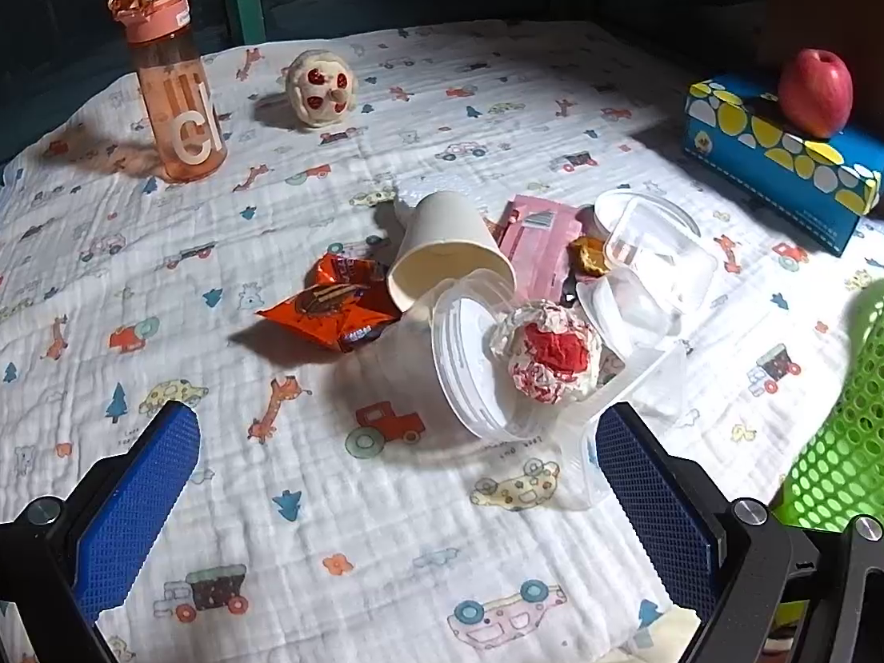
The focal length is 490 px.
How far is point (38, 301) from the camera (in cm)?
36.5
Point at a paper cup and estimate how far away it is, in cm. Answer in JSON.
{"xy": [450, 243], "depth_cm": 28.5}
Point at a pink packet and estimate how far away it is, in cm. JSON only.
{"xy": [538, 229], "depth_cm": 36.6}
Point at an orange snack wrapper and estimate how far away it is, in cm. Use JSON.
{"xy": [343, 308], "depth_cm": 30.6}
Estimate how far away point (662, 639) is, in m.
0.159
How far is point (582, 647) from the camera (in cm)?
16.6
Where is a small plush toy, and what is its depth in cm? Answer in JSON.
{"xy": [321, 81], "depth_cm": 50.9}
